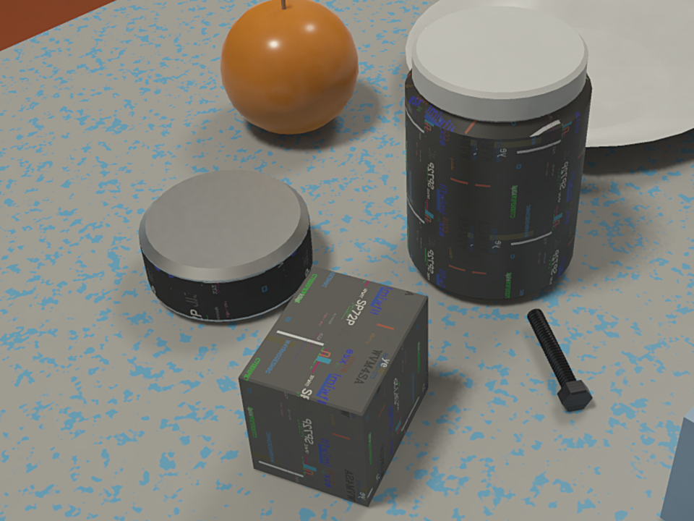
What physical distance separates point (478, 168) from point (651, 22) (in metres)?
0.291

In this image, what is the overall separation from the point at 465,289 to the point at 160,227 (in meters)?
0.152

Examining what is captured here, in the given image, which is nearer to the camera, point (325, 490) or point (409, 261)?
point (325, 490)

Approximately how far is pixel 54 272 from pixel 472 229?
0.221 meters

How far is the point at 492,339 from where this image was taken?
0.514 meters

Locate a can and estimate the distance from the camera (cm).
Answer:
[226,245], 52.1 cm

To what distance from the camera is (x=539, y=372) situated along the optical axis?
19.59 inches

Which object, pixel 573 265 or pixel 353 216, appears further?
pixel 353 216

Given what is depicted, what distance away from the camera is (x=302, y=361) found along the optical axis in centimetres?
42.9

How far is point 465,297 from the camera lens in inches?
21.13

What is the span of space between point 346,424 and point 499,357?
116mm

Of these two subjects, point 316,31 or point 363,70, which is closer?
point 316,31

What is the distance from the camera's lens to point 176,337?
526mm

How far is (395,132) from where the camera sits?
645 mm

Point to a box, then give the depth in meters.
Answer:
[337,384], 0.419 meters

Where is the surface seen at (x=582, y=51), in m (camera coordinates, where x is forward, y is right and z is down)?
(0.476, 0.103, -0.091)

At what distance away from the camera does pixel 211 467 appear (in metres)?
0.466

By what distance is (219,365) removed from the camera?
1.676 ft

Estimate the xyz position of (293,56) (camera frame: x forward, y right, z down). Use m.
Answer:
(0.597, -0.029, -0.112)
